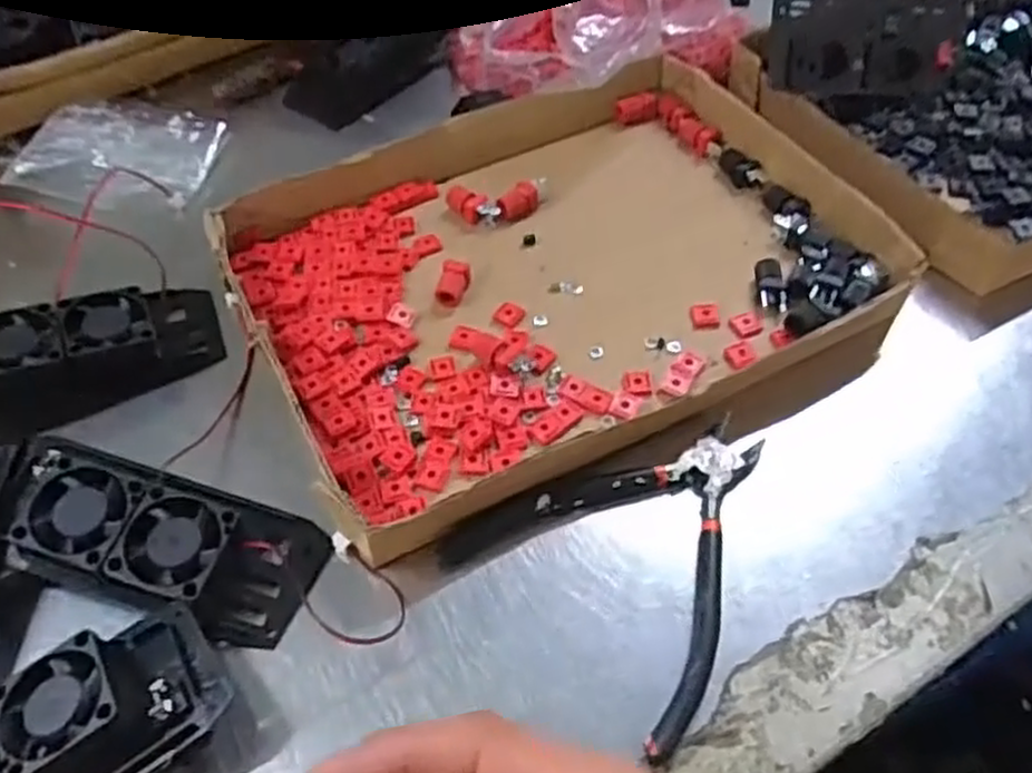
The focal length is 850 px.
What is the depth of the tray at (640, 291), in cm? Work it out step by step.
Edges: (317, 490), (890, 217)
Real span parallel to the image plane: about 33.8 cm
Span in pixels = sqrt((890 - 317)^2 + (490 - 217)^2) = 635 px
Depth = focal length * real span / span in pixels = 850 * 33.8 / 635 = 45.2 cm
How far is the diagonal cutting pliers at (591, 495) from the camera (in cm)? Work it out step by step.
Edges: (449, 533), (676, 750)
Real span parallel to the image plane: about 13.2 cm
Span in pixels = sqrt((676 - 449)^2 + (750 - 533)^2) = 314 px
Depth = focal length * real span / span in pixels = 850 * 13.2 / 314 = 35.7 cm
